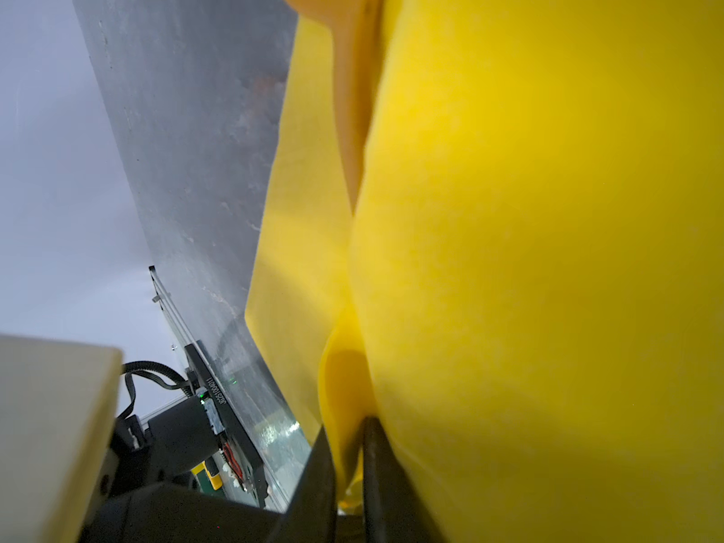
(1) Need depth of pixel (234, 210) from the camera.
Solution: Around 13.6 centimetres.
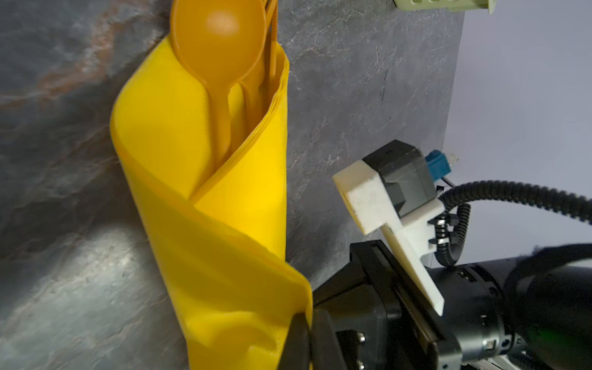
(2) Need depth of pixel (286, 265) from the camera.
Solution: Around 9.0 centimetres.
